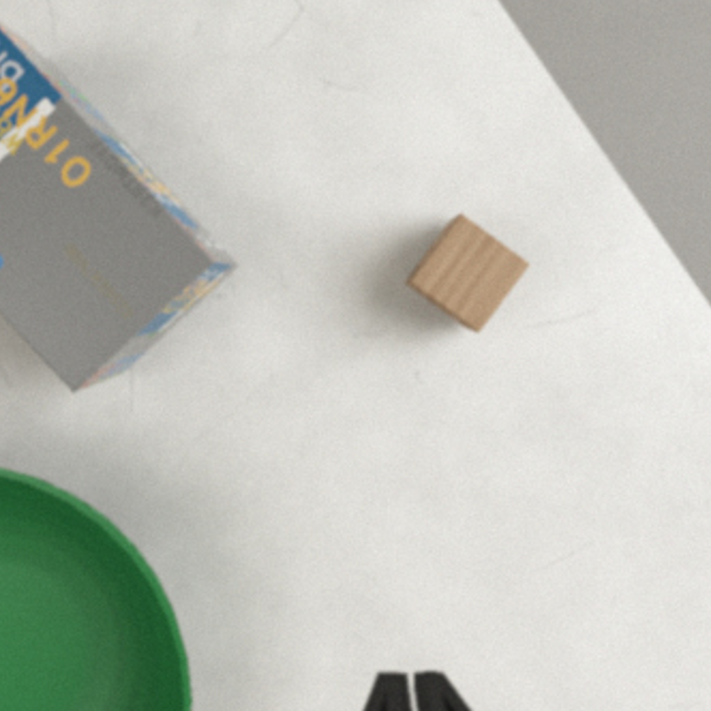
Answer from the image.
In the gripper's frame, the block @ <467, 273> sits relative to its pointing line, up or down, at 8.6 cm up.
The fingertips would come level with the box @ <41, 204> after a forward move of 10.5 cm.
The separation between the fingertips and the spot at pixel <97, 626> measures 20.8 cm.
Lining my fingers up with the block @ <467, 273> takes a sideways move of 3.1 cm right.
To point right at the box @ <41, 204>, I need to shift 12.0 cm left and 10.9 cm up.
